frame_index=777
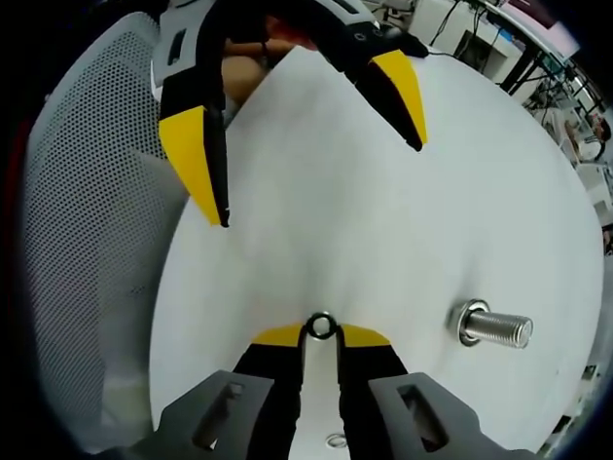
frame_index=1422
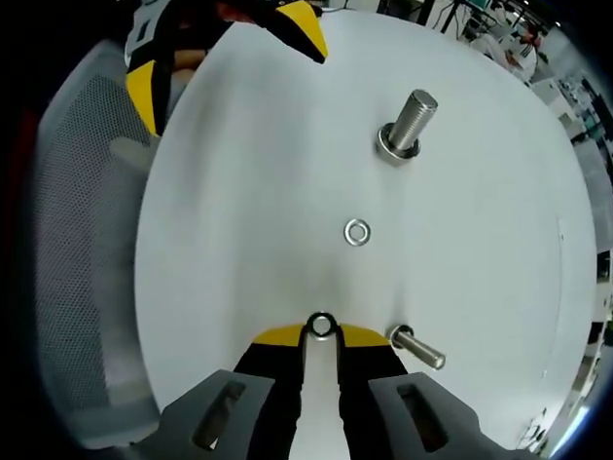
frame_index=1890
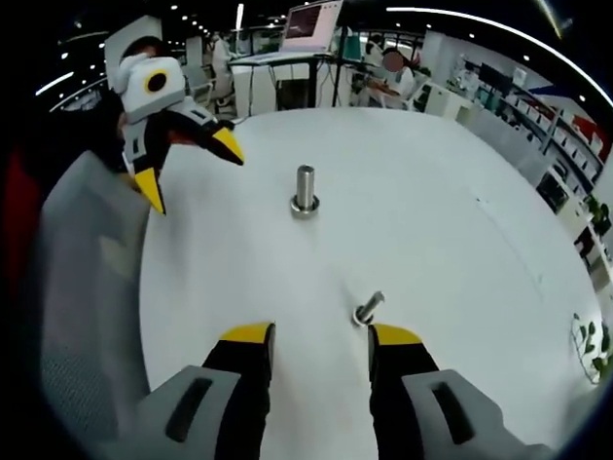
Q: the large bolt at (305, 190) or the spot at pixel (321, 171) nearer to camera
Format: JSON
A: {"estimate": "large bolt at (305, 190)"}
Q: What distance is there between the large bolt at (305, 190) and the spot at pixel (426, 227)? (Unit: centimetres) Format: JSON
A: {"estimate_cm": 17.9}
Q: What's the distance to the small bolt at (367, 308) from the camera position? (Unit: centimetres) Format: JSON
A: {"estimate_cm": 15.3}
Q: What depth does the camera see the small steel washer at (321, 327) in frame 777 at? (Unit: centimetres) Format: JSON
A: {"estimate_cm": 12.2}
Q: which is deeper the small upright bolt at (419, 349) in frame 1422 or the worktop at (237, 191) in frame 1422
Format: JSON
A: {"estimate": "worktop"}
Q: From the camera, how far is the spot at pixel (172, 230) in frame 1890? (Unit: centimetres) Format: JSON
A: {"estimate_cm": 24.6}
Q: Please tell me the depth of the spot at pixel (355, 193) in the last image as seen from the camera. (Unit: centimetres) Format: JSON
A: {"estimate_cm": 29.8}
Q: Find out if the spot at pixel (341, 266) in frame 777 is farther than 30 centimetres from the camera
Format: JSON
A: {"estimate": false}
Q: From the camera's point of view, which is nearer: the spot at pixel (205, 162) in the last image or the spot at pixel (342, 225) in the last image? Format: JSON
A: {"estimate": "spot at pixel (342, 225) in the last image"}
